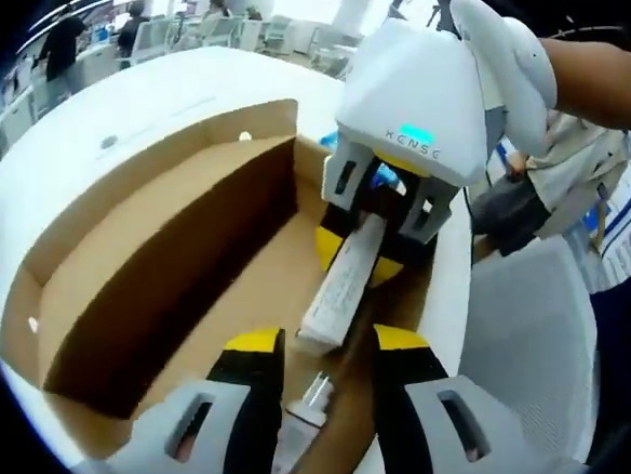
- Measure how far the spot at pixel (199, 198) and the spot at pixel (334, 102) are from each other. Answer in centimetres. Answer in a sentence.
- In the real scene, the spot at pixel (199, 198) and the spot at pixel (334, 102) are separated by 49.9 cm, point to point.
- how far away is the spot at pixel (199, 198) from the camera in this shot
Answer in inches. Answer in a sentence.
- Looking through the camera, the spot at pixel (199, 198) is about 5.2 in away.
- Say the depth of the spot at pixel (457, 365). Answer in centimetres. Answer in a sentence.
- The spot at pixel (457, 365) is at a depth of 19.0 cm.
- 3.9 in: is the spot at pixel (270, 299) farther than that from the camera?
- yes
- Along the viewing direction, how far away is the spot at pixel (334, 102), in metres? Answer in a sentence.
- Along the camera's viewing axis, the spot at pixel (334, 102) is 0.500 m out.
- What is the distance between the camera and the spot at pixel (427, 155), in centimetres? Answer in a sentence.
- Along the camera's viewing axis, the spot at pixel (427, 155) is 6.1 cm out.
